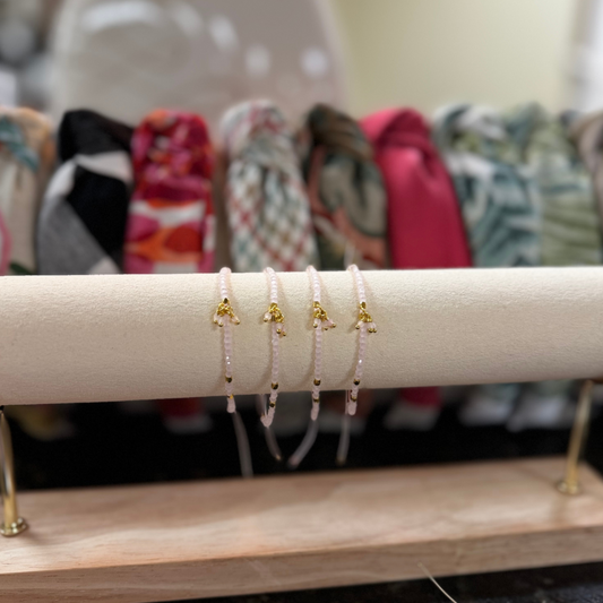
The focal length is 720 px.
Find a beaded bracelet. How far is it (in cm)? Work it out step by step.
Pixel: (225, 325)
Edge pixels: (221, 270), (246, 476)
Size in pixels = √((246 - 221)² + (476 - 270)²) = 208 px
True size ≈ 9.0 cm
Distance from the camera = focal length × true size / size in pixels = 720 × 9.0 / 208 = 31.2 cm
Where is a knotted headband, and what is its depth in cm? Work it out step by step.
Pixel: (266, 191)
Edge pixels: (250, 103), (280, 270)
Size in pixels = √((280 - 250)² + (270 - 103)²) = 170 px
True size ≈ 10.3 cm
Distance from the camera = focal length × true size / size in pixels = 720 × 10.3 / 170 = 43.6 cm
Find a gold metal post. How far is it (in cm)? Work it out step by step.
Pixel: (577, 440)
Edge pixels: (568, 493), (589, 379)
Size in pixels = √((589 - 568)² + (493 - 379)²) = 116 px
True size ≈ 6.2 cm
Distance from the camera = focal length × true size / size in pixels = 720 × 6.2 / 116 = 38.5 cm
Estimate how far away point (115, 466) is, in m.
0.426
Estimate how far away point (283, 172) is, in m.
0.442
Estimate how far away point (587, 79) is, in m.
0.584
